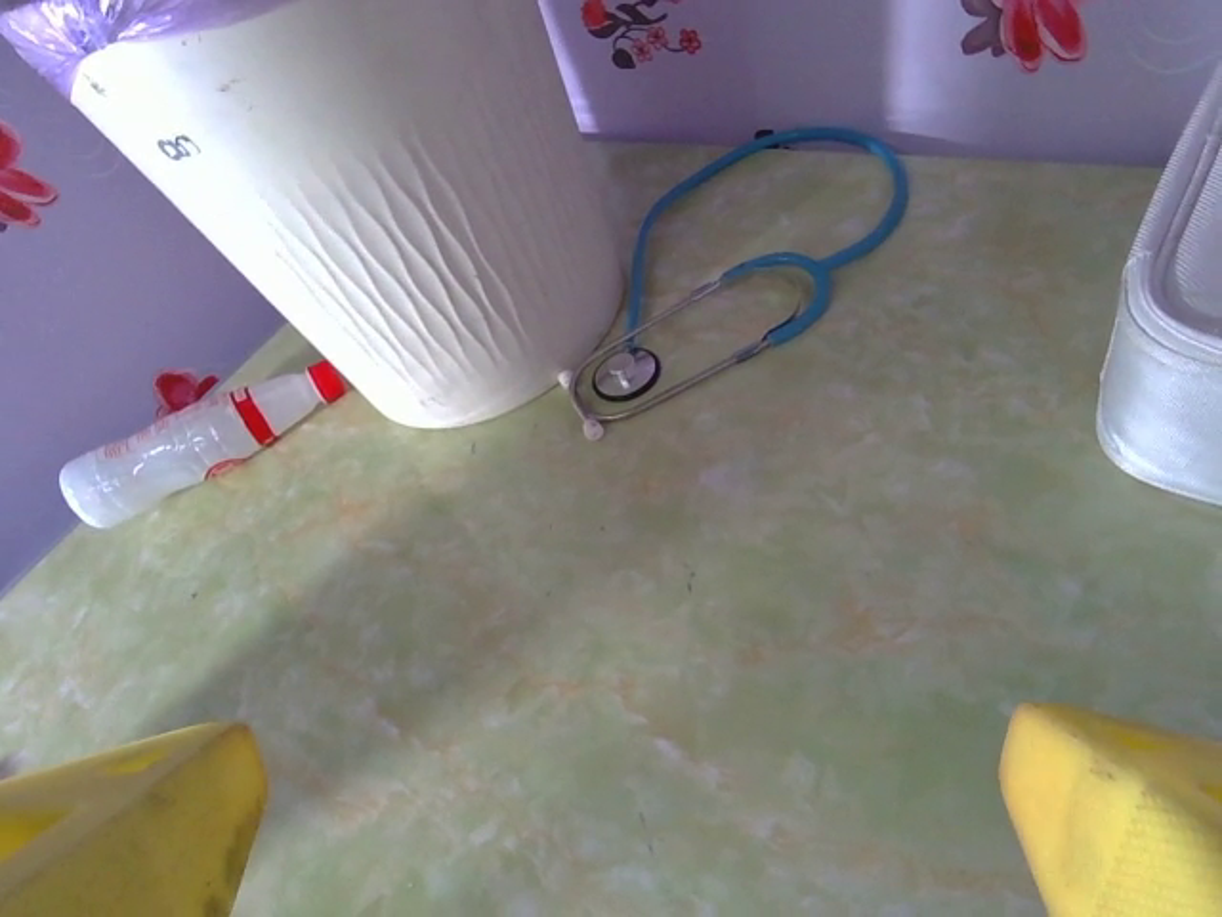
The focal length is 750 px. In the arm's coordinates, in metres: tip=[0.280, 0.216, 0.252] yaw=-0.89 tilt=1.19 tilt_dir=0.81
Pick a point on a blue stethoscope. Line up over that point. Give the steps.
Blue stethoscope: pixel (631, 371)
Spot straight below the gripper: below the picture
Error right in the picture ≈ -0.065 m
Error up in the picture ≈ 0.333 m
Picture right, in the arm's axes = (cos(yaw), sin(yaw)) = (cos(-0.89), sin(-0.89)) = (0.629, -0.777)
Picture up, in the arm's axes = (-sin(yaw), cos(yaw)) = (0.777, 0.629)
Move = error right × picture right + error up × picture up = -0.065 × (0.629, -0.777) + 0.333 × (0.777, 0.629) = (0.218, 0.260) m
Target = tip + move = (0.280, 0.216) + (0.218, 0.260) = (0.498, 0.476) m
Length of the move = √(0.218² + 0.260²) = 0.339 m
Lined up before moving (within 0.02 m)? 0.339 ≥ 0.02, so no
